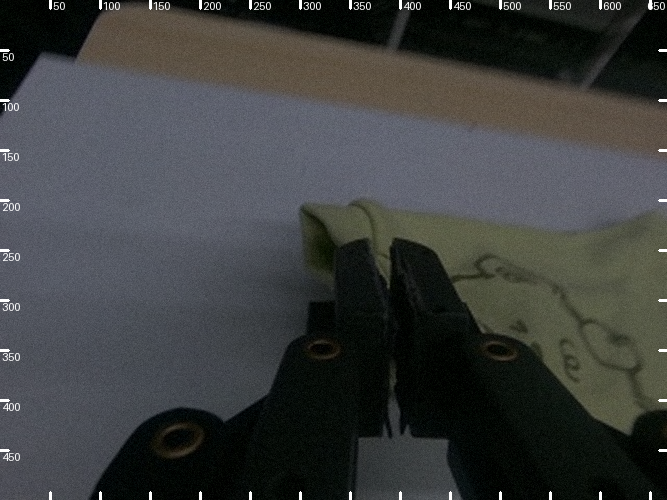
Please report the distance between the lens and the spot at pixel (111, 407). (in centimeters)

12.3 cm

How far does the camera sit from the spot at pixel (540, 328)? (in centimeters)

16.2 cm

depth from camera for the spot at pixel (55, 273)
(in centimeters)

14.2 cm

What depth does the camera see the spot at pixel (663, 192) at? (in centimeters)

24.1 cm

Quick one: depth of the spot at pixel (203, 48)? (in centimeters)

26.0 cm

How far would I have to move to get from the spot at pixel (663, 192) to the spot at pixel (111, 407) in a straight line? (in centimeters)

27.7 cm

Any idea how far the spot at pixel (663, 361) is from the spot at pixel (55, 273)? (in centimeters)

21.4 cm

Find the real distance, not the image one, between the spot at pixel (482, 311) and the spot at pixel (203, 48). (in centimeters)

21.2 cm

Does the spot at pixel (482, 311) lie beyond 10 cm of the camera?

yes

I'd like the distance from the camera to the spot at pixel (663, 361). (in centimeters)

16.5 cm

